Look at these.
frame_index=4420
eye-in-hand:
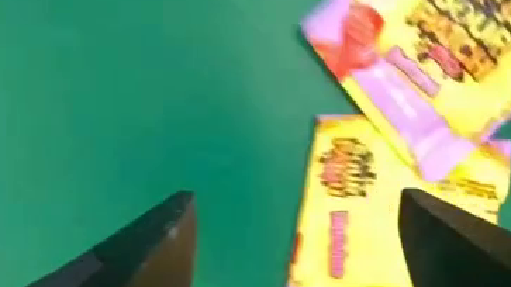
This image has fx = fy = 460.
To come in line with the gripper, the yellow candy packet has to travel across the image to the left.
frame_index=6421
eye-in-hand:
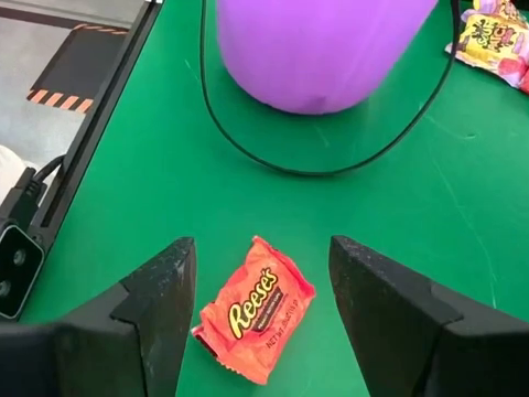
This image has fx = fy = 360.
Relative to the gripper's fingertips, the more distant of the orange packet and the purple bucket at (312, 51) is the purple bucket.
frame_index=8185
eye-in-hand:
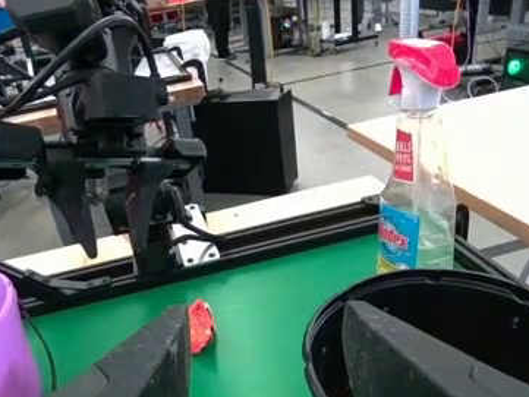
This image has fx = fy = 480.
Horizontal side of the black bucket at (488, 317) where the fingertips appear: left
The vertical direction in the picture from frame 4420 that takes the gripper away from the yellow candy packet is down.
